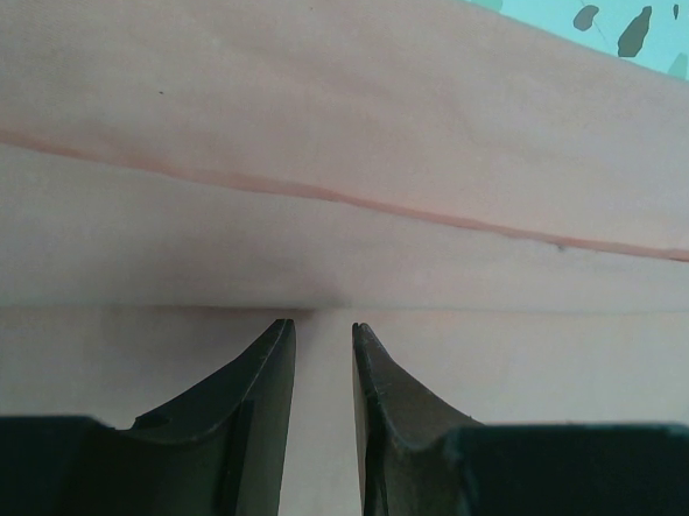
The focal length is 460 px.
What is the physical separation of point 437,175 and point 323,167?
0.047 metres

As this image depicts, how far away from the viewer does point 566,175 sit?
0.661ft

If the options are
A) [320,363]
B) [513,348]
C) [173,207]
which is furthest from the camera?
[513,348]

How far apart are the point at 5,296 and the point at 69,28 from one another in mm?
77

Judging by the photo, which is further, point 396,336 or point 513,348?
point 513,348

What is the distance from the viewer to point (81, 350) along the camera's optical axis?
0.452ft

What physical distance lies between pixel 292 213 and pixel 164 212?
0.042 meters

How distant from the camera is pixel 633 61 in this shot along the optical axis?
200 mm

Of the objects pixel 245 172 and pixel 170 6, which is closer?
pixel 170 6

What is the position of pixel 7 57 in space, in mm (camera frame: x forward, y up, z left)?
(112, 50, 84)

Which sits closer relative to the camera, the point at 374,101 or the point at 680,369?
the point at 374,101

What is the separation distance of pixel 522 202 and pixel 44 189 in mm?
176

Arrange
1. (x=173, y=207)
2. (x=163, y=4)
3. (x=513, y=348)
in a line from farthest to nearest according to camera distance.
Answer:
(x=513, y=348) > (x=173, y=207) > (x=163, y=4)

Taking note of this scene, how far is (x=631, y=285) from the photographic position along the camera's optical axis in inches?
9.64

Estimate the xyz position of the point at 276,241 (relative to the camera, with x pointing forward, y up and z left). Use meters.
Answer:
(0.162, 0.006, 0.024)

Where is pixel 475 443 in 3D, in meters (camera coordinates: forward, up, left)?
(0.033, -0.013, -0.009)

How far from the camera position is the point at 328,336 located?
17.3 cm

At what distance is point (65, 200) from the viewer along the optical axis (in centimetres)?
13.2

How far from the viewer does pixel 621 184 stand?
8.63 inches

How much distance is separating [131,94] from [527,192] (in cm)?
15.6

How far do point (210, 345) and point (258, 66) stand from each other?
3.70 inches

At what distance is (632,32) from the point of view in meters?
0.195

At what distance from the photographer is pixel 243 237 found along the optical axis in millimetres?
156
